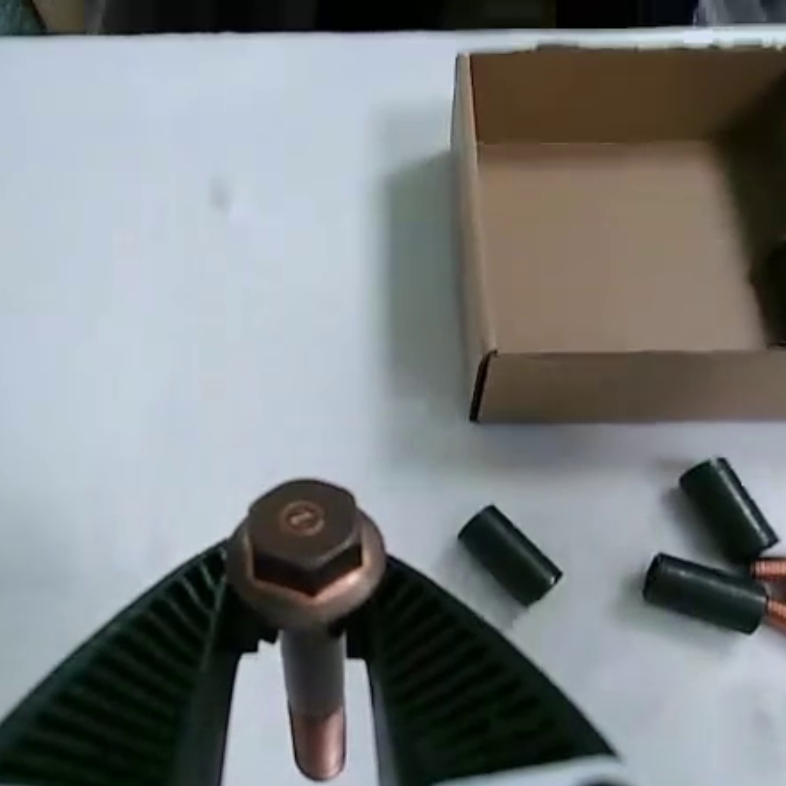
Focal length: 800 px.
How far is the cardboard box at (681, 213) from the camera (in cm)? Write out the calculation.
Physical span: about 15.1 cm
Endpoints: (681, 49), (683, 419)
Span in pixels = sqrt((683 - 681)^2 + (419 - 49)^2) = 370 px
Depth = focal length * physical span / span in pixels = 800 * 15.1 / 370 = 32.6 cm
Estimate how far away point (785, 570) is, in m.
0.27
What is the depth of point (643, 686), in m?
0.26
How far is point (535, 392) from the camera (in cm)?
28.3
